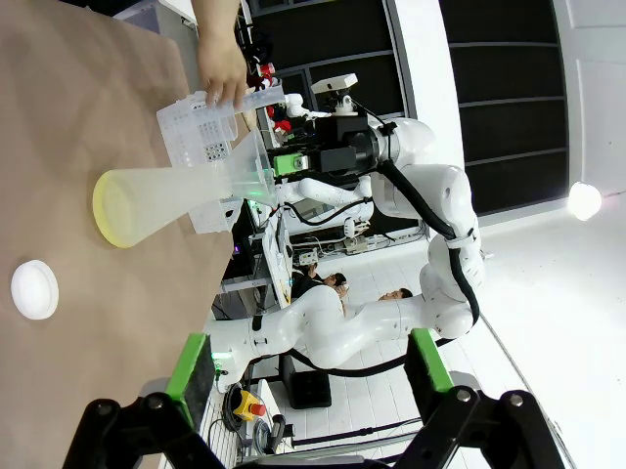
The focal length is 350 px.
What depth would a depth sensor at the camera report for the solutions at pixel [110, 211]? -> 40 centimetres
Which is at less depth: the point at [99, 321] or the point at [586, 310]? -> the point at [99, 321]
How far back from the lens is the point at [460, 15]? -> 367 centimetres
Is the point at [573, 240] more distant from the camera than 200 centimetres? -> yes
Tell me how far into the scene the point at [274, 59] sits, measured from the camera. -> 407 centimetres
Please report the distance between the lens and the point at [565, 138]. -> 450 centimetres
The point at [571, 66] — depth? -> 384 centimetres
Q: distance between the point at [99, 321] and the solutions at pixel [110, 211]? -> 14 centimetres
